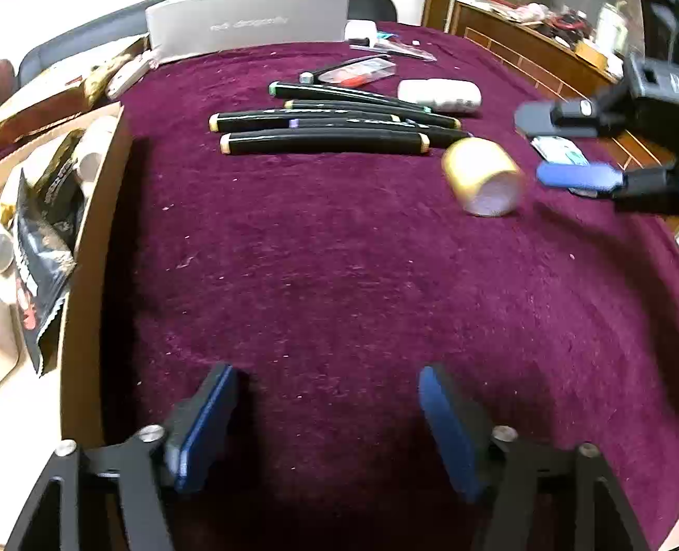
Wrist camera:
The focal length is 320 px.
How far is the grey box at (246,23) from the cardboard tray at (89,247)?
[A] 57.8 centimetres [B] 39.8 centimetres
[B]

From the camera, how far is point (530,503)?
[A] 4.6 centimetres [B] 2.8 centimetres
[A]

Is the grey box at (246,23) nearer to the point the photo was taken from than point (417,130)?
[A] Yes [B] No
[B]

Any idea how far point (417,130) is from point (245,23)?
[A] 32.6 centimetres [B] 53.2 centimetres [C] 19.9 centimetres [D] 87.0 centimetres
[A]

Give me the range from the camera to the cardboard tray at (89,247).
[A] 73.8 centimetres [B] 11.9 centimetres [C] 21.8 centimetres [D] 40.1 centimetres
[B]

Distance of point (249,282) from camera < 7 centimetres?
[A] No [B] Yes
[A]

